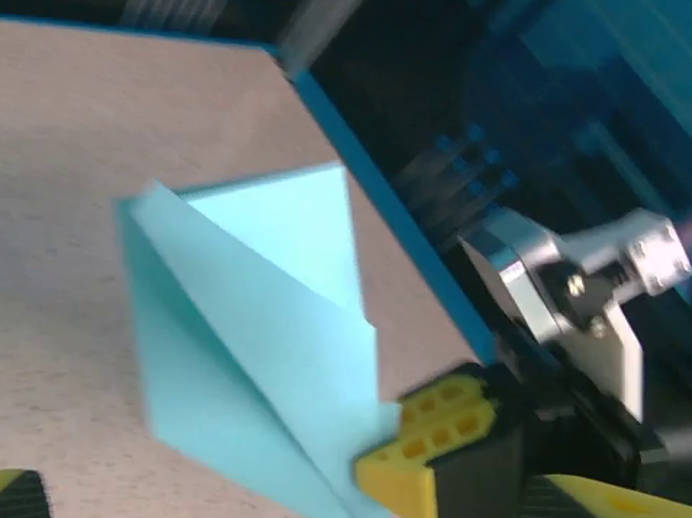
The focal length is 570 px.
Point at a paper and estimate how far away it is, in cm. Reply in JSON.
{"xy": [256, 337], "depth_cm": 20.2}
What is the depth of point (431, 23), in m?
0.719
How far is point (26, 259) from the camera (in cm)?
41.1
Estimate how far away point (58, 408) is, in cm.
36.9
